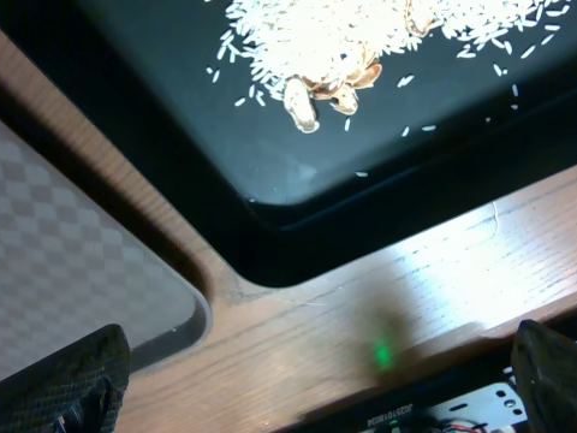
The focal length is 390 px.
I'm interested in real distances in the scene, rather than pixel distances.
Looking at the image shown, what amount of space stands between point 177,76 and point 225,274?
0.440 feet

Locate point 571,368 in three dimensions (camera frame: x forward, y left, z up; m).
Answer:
(0.069, -0.053, -0.029)

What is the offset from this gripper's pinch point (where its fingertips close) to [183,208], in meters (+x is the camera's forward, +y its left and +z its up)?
(0.094, 0.055, 0.038)

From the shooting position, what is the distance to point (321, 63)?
175 mm

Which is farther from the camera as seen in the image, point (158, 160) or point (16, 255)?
point (16, 255)

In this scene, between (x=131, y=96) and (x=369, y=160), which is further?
(x=369, y=160)

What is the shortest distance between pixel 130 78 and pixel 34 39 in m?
0.04

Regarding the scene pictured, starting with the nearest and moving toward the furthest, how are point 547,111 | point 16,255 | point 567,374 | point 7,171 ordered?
point 567,374, point 547,111, point 7,171, point 16,255

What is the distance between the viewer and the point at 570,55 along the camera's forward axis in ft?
0.56

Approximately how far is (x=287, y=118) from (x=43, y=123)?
0.420 feet

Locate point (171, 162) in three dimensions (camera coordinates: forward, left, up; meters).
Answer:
(0.193, 0.057, 0.026)

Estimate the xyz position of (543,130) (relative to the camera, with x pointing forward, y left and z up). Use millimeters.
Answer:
(178, -123, 41)

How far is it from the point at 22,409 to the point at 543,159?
0.647 feet

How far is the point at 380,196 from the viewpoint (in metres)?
0.21

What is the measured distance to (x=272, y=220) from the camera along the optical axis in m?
0.24

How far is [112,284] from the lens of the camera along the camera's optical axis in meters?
0.28

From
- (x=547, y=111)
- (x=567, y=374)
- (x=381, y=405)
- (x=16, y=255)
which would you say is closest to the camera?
(x=567, y=374)

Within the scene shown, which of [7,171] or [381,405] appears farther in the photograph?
[381,405]

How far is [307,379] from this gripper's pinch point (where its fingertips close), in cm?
26.9

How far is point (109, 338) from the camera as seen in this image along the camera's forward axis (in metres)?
0.09

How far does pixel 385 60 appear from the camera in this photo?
178 mm

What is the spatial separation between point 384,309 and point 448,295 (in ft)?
0.15

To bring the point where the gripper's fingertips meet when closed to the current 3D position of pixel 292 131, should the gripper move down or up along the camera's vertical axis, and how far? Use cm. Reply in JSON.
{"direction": "up", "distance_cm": 7.8}

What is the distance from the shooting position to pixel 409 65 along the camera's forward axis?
0.18 metres

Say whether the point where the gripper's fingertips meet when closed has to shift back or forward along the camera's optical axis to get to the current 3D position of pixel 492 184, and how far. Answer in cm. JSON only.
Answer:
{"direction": "forward", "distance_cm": 8.0}

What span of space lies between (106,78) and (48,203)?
0.337 ft

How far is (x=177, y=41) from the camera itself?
18.0 cm
